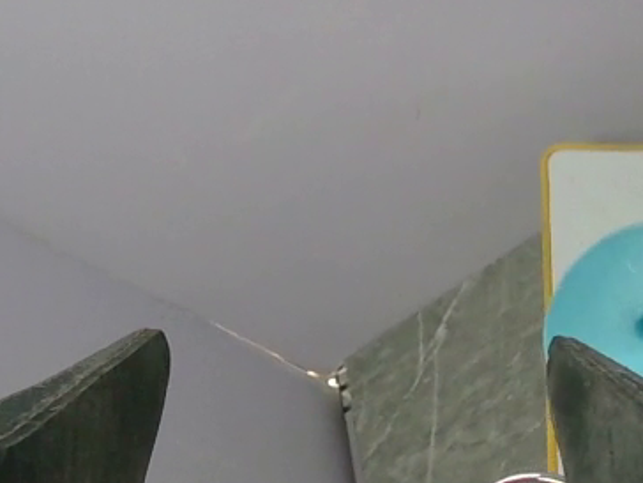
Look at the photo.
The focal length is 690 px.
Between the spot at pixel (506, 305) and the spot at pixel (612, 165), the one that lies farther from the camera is the spot at pixel (506, 305).
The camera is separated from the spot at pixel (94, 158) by 0.588m.
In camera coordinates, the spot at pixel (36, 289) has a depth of 0.591m.
